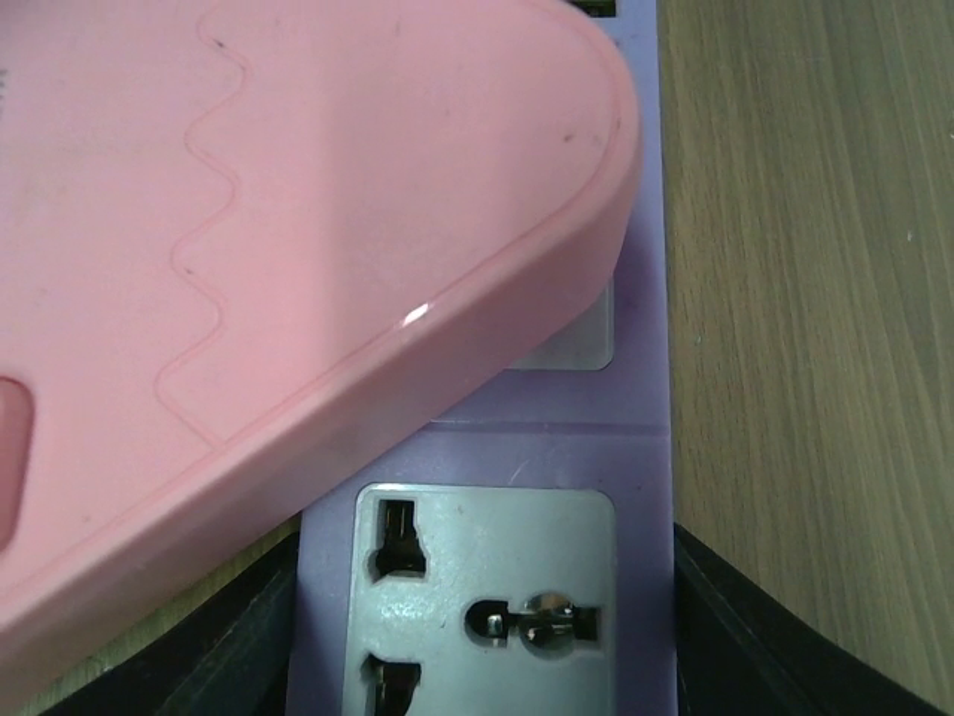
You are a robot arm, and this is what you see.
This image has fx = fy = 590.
Q1. Cutting away the image from the bottom up, is the socket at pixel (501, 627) gone before the pink block at pixel (292, 220)?
(A) no (B) yes
A1. (B) yes

Q2. Sweeping a vertical line from the image's left edge toward its right, would it reach the pink block at pixel (292, 220) before the socket?
(A) yes (B) no
A2. (A) yes

Q3. Would the pink block at pixel (292, 220) get closer to the centre if the camera's view shifted right?
(A) yes (B) no
A3. (B) no

Q4. Once the picture is rotated 180 degrees, which would have the larger top-origin y pixel value, the socket or the pink block at pixel (292, 220)?
(A) the socket (B) the pink block
A4. (B) the pink block

Q5. Comparing closeness to the camera, which of these claims is a mistake: the pink block at pixel (292, 220) is nearer or the purple power strip is nearer?
(A) the purple power strip is nearer (B) the pink block is nearer
A5. (A) the purple power strip is nearer

